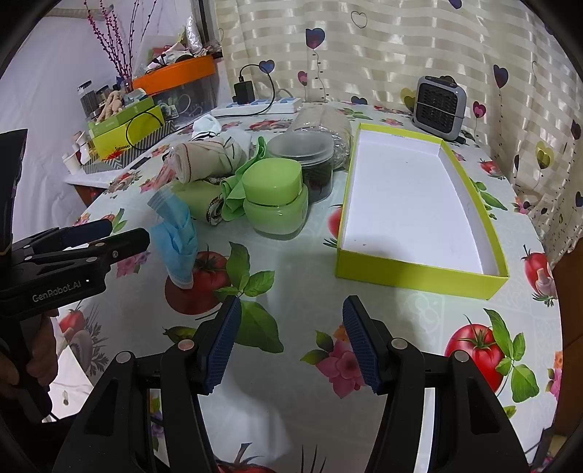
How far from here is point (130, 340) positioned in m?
0.145

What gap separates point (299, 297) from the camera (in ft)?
0.543

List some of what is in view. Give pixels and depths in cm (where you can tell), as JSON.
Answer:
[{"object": "green jar", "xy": [276, 203], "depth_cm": 17.2}, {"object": "grey heater", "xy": [441, 106], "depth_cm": 31.5}, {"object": "lime box", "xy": [418, 271], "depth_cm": 13.9}, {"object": "mask", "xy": [175, 233], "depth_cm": 15.3}, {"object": "clear lidded jar", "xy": [310, 153]}]

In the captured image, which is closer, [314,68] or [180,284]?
[180,284]

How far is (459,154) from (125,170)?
2.410 feet

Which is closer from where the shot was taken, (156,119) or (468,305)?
(468,305)

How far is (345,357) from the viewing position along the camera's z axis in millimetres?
131

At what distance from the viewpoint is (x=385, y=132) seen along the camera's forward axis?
1.018ft

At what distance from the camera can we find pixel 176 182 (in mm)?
254

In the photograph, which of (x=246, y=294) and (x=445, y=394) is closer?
(x=445, y=394)

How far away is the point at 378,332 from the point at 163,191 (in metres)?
0.159

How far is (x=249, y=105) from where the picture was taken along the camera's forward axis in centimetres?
50.5

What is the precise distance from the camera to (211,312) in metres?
0.162

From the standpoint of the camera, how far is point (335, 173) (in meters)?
0.272

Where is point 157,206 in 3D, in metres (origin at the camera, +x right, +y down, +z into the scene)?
(-0.095, -0.028, 0.140)

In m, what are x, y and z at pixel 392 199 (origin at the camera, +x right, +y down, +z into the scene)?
(0.114, -0.049, 0.227)

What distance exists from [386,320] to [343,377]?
0.052 m

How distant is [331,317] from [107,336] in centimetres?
20.6
